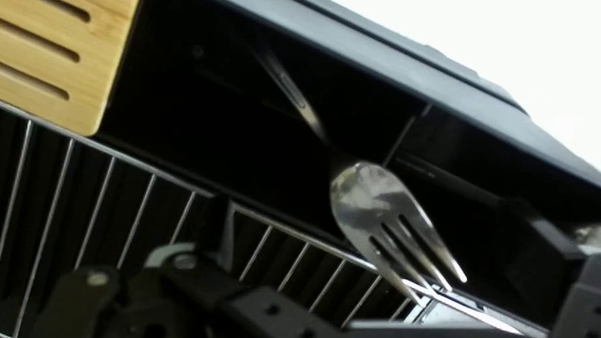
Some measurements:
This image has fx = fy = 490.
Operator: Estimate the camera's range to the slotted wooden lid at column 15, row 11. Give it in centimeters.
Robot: Its depth is about 14.4 centimeters.
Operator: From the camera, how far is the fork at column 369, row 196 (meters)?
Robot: I'd estimate 0.177 meters.
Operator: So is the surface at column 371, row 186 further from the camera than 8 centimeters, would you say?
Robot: Yes.
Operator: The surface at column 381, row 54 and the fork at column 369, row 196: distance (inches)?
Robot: My estimate is 2.3 inches.
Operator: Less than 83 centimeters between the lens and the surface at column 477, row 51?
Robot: Yes.
